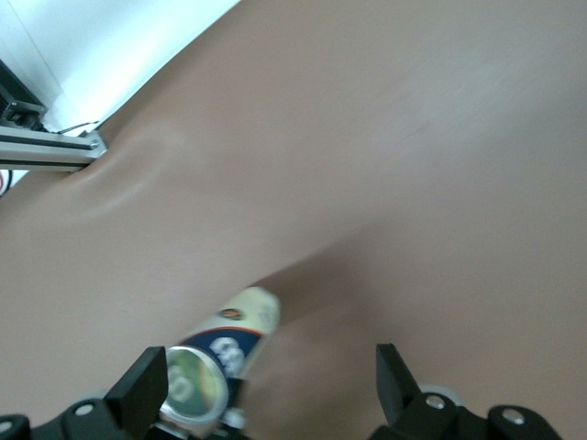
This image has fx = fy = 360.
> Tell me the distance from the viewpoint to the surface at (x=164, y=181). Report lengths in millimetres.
Roughly 536 mm.
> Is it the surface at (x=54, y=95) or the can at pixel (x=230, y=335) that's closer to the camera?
The can at pixel (x=230, y=335).
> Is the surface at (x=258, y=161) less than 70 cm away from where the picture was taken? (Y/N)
Y.
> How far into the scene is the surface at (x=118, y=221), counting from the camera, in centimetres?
Roughly 56.0 cm.
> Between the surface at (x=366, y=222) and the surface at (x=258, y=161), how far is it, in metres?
Roughly 0.173 m.
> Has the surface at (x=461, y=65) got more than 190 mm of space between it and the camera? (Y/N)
Y.
